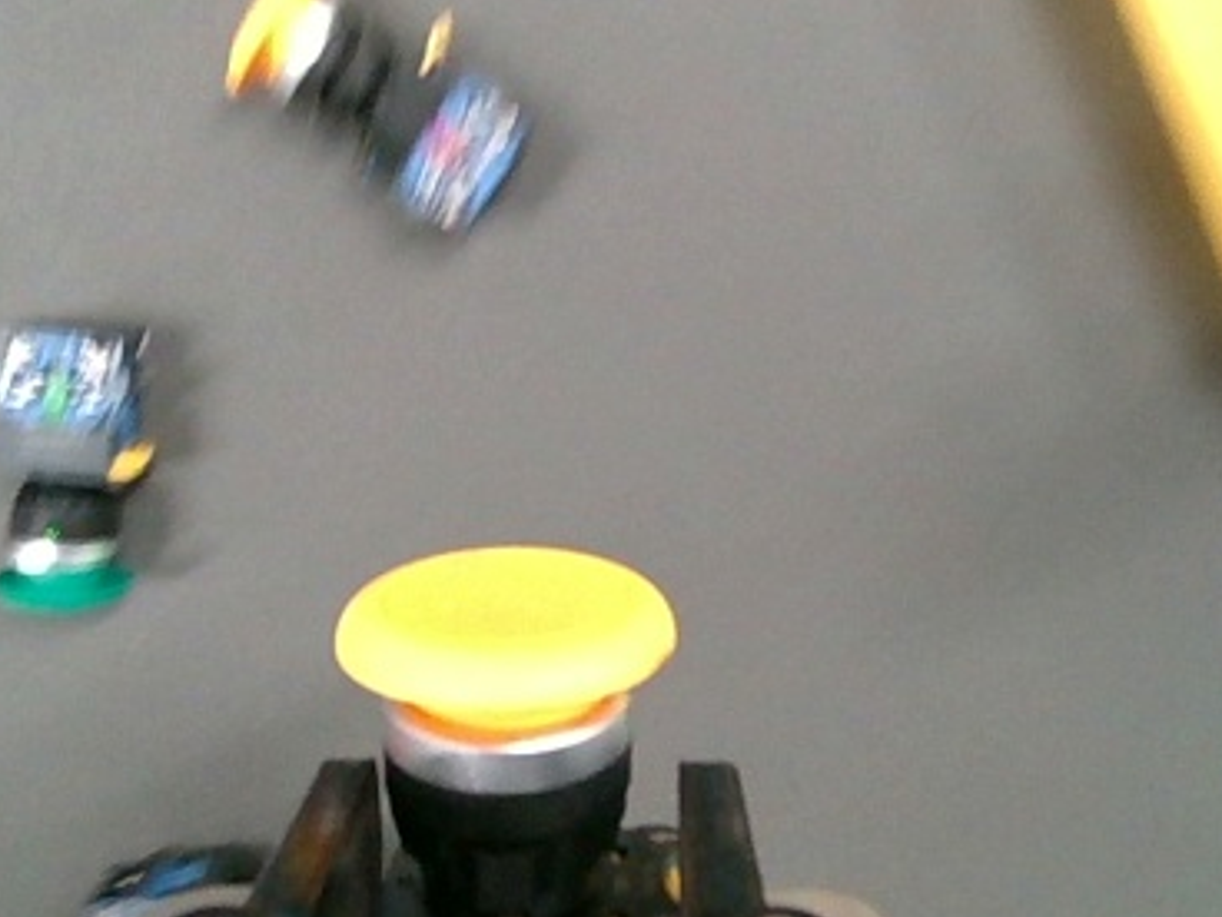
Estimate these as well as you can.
Question: Set the gripper width for the yellow-capped button @ x=496, y=636: how wide is it, in inches?
Answer: It's about 1.5 inches across.

